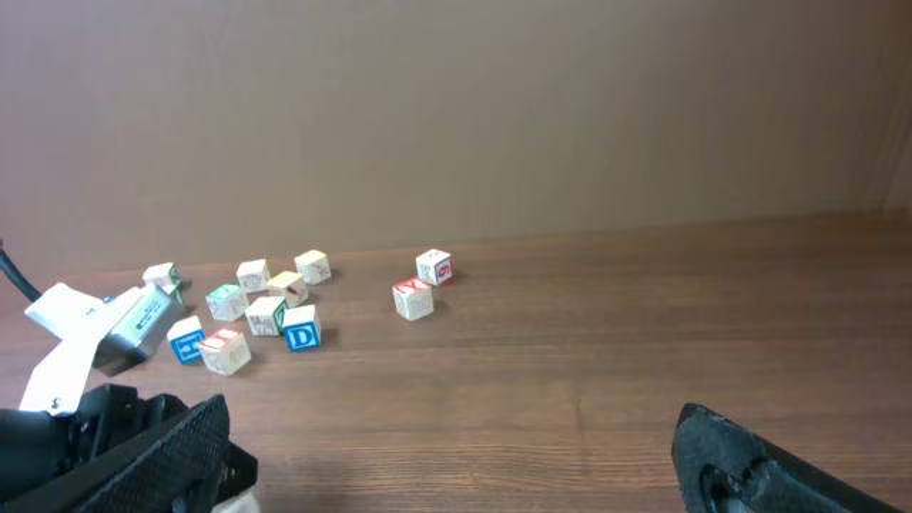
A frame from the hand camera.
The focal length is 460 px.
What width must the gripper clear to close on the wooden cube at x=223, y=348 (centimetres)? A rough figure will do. 4 cm
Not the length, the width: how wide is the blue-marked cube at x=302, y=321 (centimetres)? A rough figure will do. 3 cm
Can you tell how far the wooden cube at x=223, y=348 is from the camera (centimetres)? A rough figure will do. 41 cm
